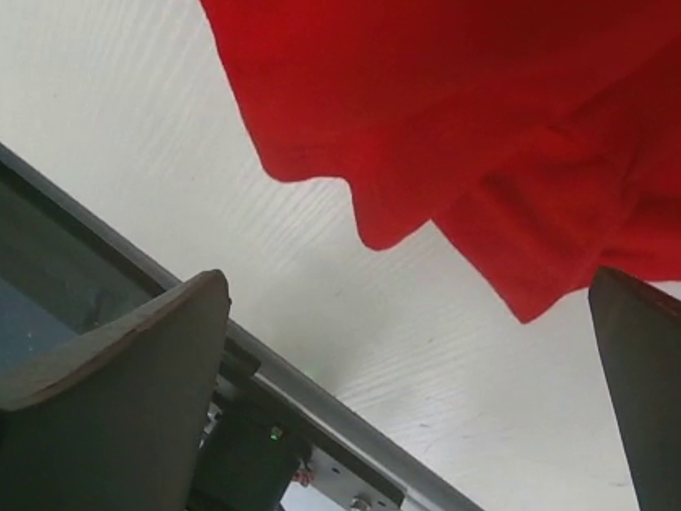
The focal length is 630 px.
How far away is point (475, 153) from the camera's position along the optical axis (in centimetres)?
18.4

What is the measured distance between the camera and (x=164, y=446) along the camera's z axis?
112mm

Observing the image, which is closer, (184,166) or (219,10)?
(219,10)

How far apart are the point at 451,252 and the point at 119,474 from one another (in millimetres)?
167

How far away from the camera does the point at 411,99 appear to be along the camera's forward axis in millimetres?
178

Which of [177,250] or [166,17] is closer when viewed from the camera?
[166,17]

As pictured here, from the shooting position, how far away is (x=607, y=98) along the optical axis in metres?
0.15

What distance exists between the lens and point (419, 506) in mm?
440

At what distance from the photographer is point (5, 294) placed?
0.48 m

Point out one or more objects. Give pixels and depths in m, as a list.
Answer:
- rumpled cloth [527, 75]: 0.159 m

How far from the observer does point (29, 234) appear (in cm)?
39.0

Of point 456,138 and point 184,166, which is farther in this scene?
point 184,166

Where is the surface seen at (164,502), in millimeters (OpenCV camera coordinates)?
(-31, 43, 114)

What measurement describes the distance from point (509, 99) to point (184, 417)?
0.373ft

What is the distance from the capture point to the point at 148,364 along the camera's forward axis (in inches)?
4.11

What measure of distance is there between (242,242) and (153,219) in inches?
2.11

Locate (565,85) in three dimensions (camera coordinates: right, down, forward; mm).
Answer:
(57, -43, 157)
